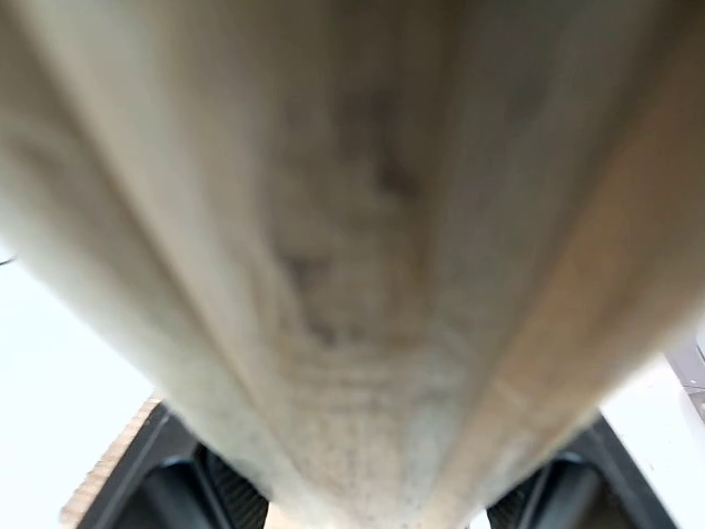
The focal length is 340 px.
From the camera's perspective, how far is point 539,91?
3.5cm

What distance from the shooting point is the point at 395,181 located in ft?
0.13

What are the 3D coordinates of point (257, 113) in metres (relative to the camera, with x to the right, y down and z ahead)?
(-0.010, -0.017, 0.039)

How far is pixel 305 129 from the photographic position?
0.04 meters

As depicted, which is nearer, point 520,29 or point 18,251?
point 520,29

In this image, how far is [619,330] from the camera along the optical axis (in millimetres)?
42

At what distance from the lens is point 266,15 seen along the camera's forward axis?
37 millimetres

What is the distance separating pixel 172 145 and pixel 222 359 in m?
0.03

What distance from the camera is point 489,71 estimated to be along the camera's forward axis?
3.5cm

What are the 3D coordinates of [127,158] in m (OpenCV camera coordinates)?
(-0.027, -0.013, 0.043)

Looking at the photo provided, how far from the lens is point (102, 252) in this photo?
52mm

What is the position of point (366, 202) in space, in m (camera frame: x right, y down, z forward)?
(0.002, -0.007, 0.040)

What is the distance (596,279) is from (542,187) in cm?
1.3

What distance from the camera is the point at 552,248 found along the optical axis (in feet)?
0.13

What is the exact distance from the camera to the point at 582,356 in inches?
1.65

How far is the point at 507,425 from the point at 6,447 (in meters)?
0.38

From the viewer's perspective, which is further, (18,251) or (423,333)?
(18,251)

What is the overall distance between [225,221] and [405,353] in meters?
0.03

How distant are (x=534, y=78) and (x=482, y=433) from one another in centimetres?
4.5

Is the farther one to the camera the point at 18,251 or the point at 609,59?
the point at 18,251
